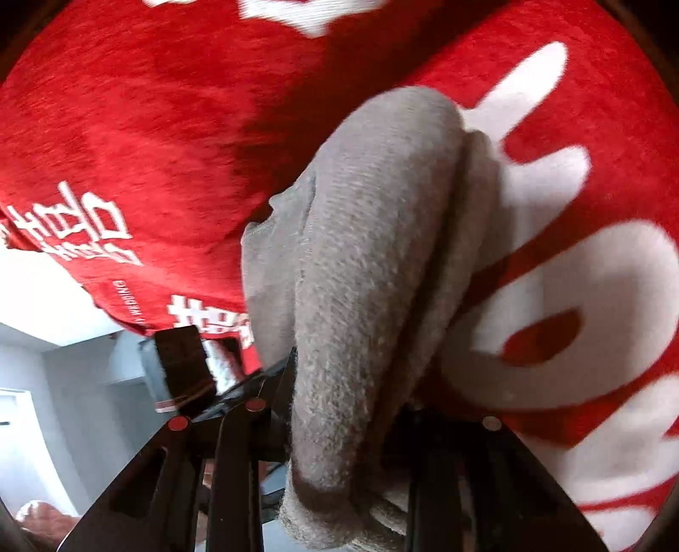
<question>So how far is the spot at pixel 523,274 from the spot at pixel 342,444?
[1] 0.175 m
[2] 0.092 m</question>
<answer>[2] 0.092 m</answer>
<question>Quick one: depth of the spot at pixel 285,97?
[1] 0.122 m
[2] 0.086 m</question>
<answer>[1] 0.122 m</answer>
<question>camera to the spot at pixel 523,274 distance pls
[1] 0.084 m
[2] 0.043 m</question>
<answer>[1] 0.084 m</answer>
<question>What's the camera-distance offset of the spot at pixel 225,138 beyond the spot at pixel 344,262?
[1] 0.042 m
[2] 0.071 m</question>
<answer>[2] 0.071 m</answer>
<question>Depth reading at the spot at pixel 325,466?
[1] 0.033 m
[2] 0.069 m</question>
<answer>[2] 0.069 m</answer>
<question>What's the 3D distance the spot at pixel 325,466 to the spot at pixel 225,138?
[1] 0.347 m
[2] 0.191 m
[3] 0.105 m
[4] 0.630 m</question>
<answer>[2] 0.191 m</answer>
